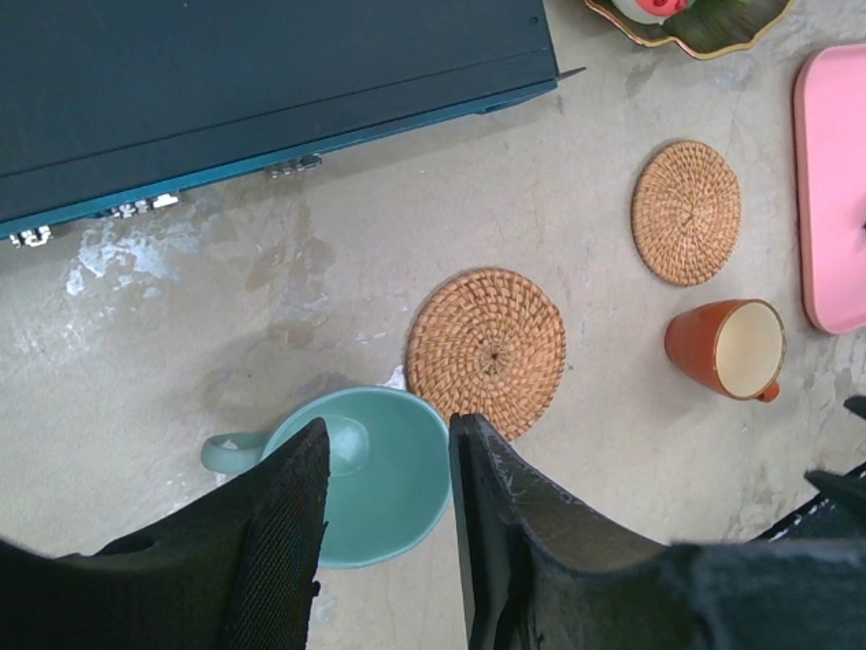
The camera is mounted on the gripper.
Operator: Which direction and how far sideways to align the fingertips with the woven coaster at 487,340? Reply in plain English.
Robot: My estimate is 0.042 meters to the right.
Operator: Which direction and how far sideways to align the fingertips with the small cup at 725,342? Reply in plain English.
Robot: My estimate is 0.196 meters to the right.
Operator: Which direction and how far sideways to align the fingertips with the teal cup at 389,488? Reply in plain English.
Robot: My estimate is 0.013 meters to the left.
